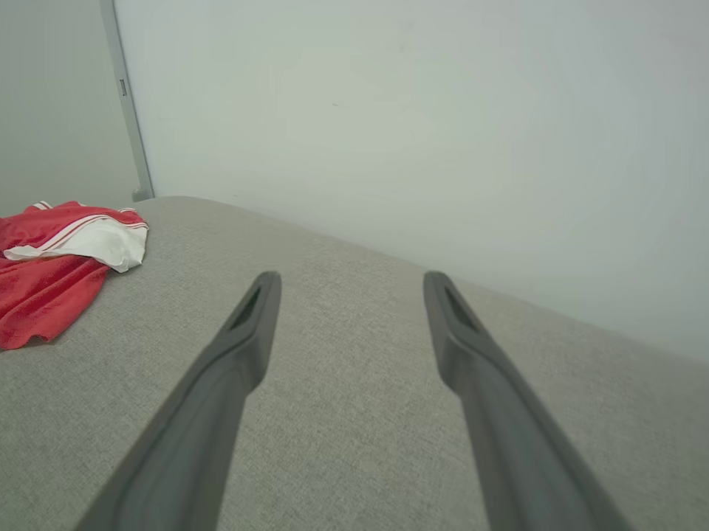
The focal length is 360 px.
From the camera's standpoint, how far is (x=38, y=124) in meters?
0.738

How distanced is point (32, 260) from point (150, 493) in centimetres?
43.4

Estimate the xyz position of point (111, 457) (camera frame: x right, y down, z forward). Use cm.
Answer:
(-15.7, 12.4, 22.5)

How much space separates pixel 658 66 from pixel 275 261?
1.628ft

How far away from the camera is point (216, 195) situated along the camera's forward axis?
875 mm

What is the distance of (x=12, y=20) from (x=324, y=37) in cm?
62.7

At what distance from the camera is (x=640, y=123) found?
0.424 m

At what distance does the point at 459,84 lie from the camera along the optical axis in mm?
505

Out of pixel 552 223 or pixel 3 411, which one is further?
pixel 552 223

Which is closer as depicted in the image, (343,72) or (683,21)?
(683,21)

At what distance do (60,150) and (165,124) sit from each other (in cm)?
23.9

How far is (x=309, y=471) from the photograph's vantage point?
0.225m

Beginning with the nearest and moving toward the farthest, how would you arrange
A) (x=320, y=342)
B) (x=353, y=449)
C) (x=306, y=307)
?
(x=353, y=449), (x=320, y=342), (x=306, y=307)

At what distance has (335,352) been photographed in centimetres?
31.2

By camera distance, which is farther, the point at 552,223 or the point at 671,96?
the point at 552,223

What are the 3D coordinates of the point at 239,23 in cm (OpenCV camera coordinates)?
(-21.3, -45.0, 64.8)

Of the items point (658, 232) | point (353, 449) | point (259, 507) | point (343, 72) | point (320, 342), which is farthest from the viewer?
point (343, 72)

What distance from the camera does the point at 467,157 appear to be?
54.1cm

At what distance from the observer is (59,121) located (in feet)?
2.535

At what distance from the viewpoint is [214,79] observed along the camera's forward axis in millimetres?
732

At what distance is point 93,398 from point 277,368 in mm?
136

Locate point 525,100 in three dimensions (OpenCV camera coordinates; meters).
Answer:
(0.226, -0.219, 0.474)

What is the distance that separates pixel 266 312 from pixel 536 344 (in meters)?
0.327
